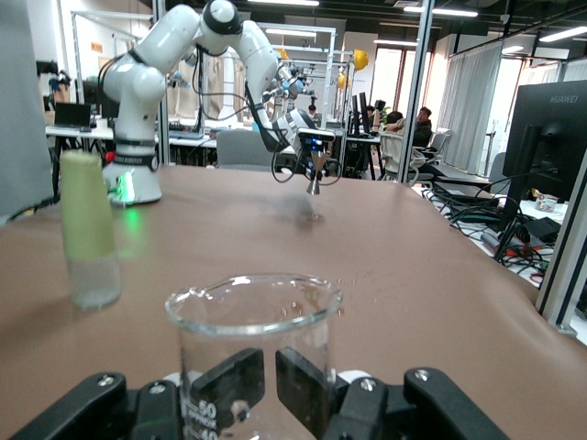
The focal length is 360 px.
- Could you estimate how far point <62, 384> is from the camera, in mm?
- From the look of it, point <62, 384> is 410 millimetres from the camera.
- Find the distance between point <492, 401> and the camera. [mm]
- The image puts point <492, 401> at a depth of 432 millimetres.
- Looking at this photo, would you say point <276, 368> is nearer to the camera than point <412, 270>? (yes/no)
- Yes.
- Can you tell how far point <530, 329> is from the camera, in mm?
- From the viewpoint of this photo, point <530, 329> is 586 millimetres away.
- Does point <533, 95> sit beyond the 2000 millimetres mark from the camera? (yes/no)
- No.
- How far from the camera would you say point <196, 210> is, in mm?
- Along the camera's viewing axis, point <196, 210> is 1077 millimetres out.
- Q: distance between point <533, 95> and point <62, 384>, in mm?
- As the crow flies, point <533, 95> to point <62, 384> is 1397 millimetres.
